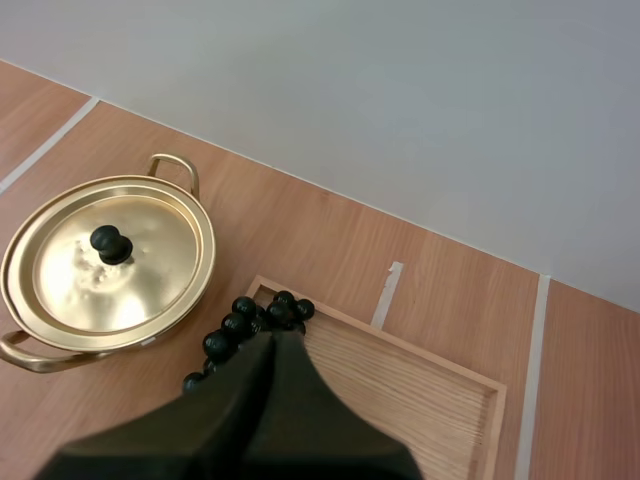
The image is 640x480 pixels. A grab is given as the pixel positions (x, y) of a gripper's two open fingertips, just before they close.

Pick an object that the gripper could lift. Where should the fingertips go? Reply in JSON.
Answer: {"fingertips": [[89, 266], [142, 236]]}

